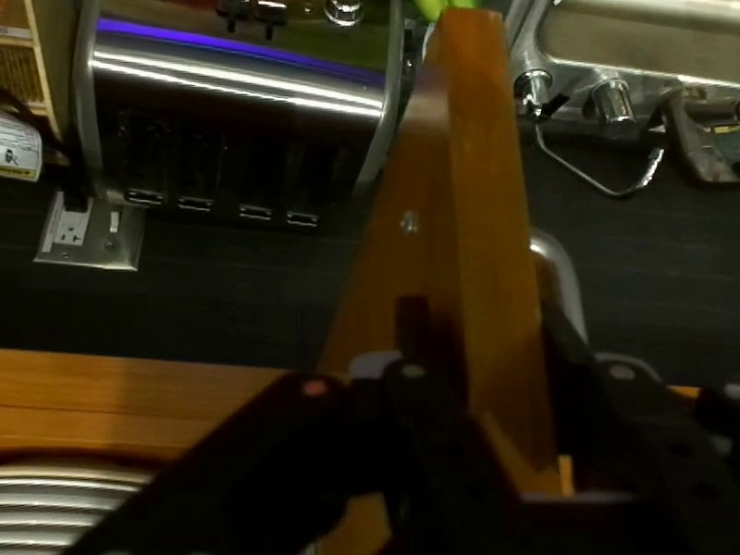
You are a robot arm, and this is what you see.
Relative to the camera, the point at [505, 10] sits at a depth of 81 centimetres.
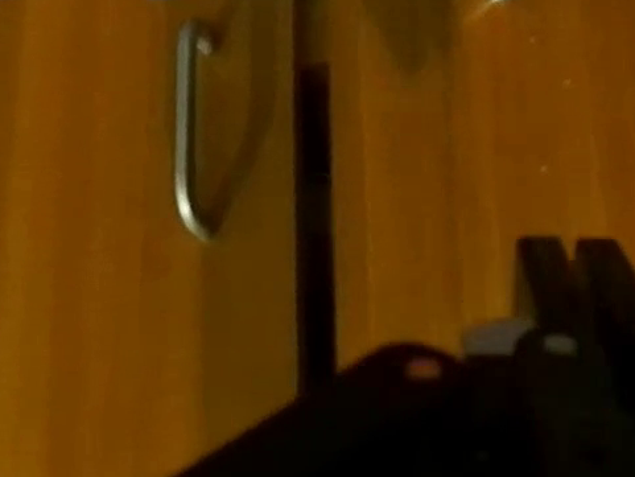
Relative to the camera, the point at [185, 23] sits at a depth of 47 centimetres.
